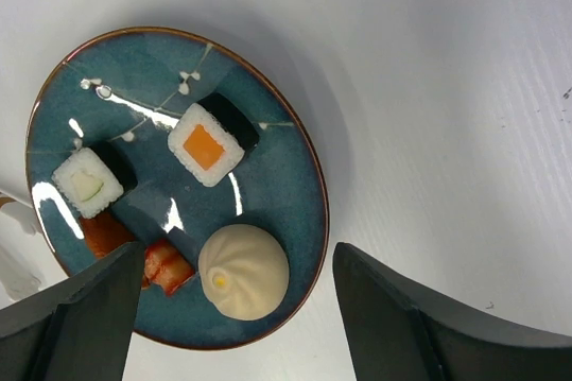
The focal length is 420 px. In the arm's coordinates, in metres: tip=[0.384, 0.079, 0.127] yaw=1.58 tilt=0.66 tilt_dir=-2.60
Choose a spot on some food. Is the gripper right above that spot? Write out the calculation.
Food: at (243, 267)
Spot straight below the gripper: (299, 184)
Gap right in the image ≈ -0.026 m
Gap up in the image ≈ -0.046 m
Image right, in the arm's axes = (cos(yaw), sin(yaw)) = (cos(1.58), sin(1.58)) = (-0.009, 1.000)
Image up, in the arm's axes = (-sin(yaw), cos(yaw)) = (-1.000, -0.009)
Move = gap right × image right + gap up × image up = -0.026 × (-0.009, 1.000) + (-0.046) × (-1.000, -0.009) = (0.046, -0.026) m
Goal = tip + move = (0.384, 0.079) + (0.046, -0.026) = (0.430, 0.053) m
Length of the move = √(0.046² + (-0.026)²) = 0.053 m
Lined up (within 0.02 m)? 0.053 ≥ 0.02, so no
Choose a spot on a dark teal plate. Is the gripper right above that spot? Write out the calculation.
Dark teal plate: at (156, 70)
Spot straight below the gripper: (299, 184)
Gap right in the image ≈ -0.088 m
Gap up in the image ≈ 0.061 m
Image right, in the arm's axes = (cos(yaw), sin(yaw)) = (cos(1.58), sin(1.58)) = (-0.009, 1.000)
Image up, in the arm's axes = (-sin(yaw), cos(yaw)) = (-1.000, -0.009)
Move = gap right × image right + gap up × image up = -0.088 × (-0.009, 1.000) + 0.061 × (-1.000, -0.009) = (-0.060, -0.089) m
Goal = tip + move = (0.384, 0.079) + (-0.060, -0.089) = (0.324, -0.010) m
Length of the move = √((-0.060)² + (-0.089)²) = 0.107 m
Lined up (within 0.02 m)? 0.107 ≥ 0.02, so no
